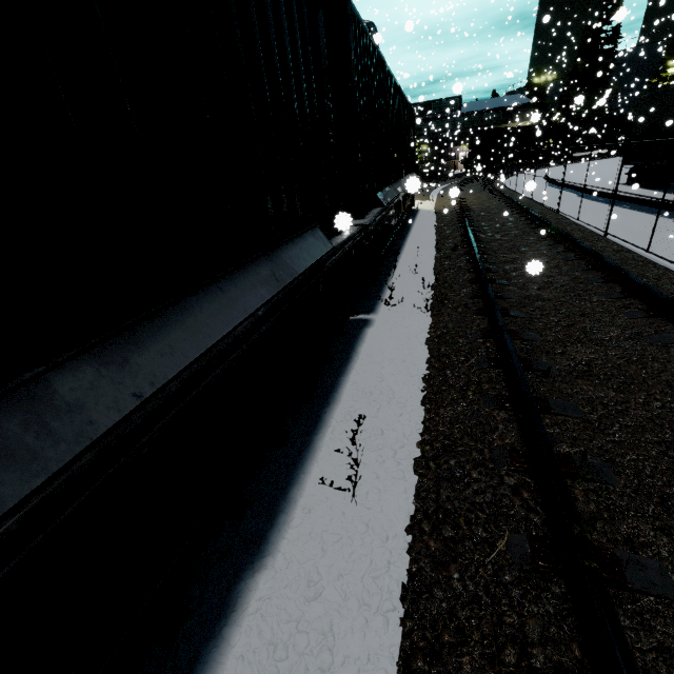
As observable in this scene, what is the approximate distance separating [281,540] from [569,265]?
7138 mm

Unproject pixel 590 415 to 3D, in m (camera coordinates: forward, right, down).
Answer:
(2.99, 2.24, 0.70)

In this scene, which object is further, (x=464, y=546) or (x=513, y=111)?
(x=513, y=111)

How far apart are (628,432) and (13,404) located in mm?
3846

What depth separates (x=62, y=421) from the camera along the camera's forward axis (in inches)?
41.9

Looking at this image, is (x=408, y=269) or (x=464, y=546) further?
(x=408, y=269)

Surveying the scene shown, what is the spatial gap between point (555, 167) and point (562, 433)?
1663 inches

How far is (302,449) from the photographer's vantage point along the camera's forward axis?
2902 millimetres

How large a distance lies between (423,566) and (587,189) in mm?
20939

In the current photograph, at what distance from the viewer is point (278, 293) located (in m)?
2.32

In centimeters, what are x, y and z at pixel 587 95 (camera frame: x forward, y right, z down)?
(5031, 3734, -3608)

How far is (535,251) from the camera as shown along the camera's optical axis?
7801 mm

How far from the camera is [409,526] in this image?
7.70 ft

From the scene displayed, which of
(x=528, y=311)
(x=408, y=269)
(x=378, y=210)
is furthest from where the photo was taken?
(x=408, y=269)

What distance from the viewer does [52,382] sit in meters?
1.10

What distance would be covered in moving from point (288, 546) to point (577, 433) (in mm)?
2473

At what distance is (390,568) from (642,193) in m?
18.0

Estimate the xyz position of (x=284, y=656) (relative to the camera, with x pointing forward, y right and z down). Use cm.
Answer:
(171, -27, 163)

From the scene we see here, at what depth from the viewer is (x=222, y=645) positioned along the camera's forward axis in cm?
175

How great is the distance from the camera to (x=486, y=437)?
288 cm

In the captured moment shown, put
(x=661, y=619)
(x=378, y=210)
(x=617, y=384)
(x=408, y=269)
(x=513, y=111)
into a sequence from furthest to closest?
(x=513, y=111)
(x=408, y=269)
(x=378, y=210)
(x=617, y=384)
(x=661, y=619)

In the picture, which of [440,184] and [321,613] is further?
[440,184]

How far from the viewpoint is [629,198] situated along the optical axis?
13.3 meters
